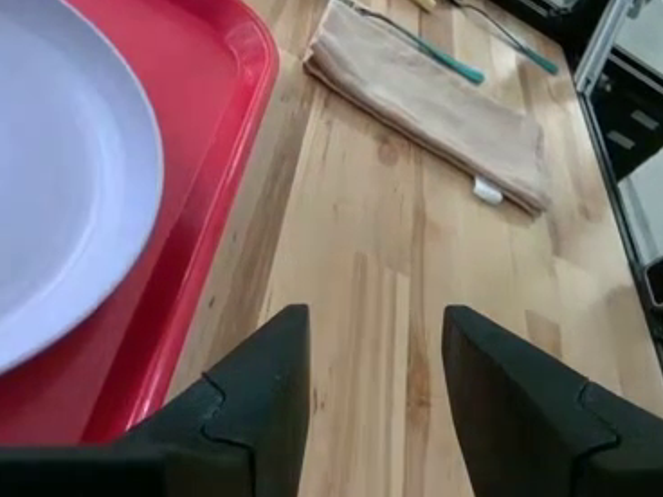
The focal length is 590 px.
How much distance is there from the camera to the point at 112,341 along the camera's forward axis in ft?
0.824

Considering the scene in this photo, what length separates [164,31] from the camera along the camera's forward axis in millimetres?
386

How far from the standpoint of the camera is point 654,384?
43.4 centimetres

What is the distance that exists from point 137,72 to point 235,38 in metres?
0.086

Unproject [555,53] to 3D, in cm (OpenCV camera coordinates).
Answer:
(28.7, -25.0, 73.8)

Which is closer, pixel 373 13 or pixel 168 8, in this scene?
pixel 168 8

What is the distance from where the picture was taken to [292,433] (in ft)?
0.284

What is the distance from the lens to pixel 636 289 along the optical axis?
50.1 centimetres

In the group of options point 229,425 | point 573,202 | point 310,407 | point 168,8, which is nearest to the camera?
point 229,425

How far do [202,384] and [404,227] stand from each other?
1.070 feet

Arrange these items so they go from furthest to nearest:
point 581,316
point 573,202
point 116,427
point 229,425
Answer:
point 573,202 > point 581,316 > point 116,427 > point 229,425

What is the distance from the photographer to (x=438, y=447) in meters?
0.305

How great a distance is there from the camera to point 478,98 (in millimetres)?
552

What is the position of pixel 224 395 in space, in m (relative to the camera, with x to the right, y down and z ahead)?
(-0.013, 0.018, 0.071)

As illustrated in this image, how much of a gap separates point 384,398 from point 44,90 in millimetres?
235

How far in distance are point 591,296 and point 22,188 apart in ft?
1.324

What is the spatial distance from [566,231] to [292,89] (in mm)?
263

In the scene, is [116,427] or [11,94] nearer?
[116,427]

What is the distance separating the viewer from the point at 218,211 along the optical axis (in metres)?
0.295

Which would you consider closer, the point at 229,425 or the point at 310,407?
the point at 229,425

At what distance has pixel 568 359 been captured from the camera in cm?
39.9

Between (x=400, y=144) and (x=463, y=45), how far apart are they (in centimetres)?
23.1

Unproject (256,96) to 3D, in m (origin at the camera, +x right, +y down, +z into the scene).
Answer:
(-0.046, -0.095, 0.361)
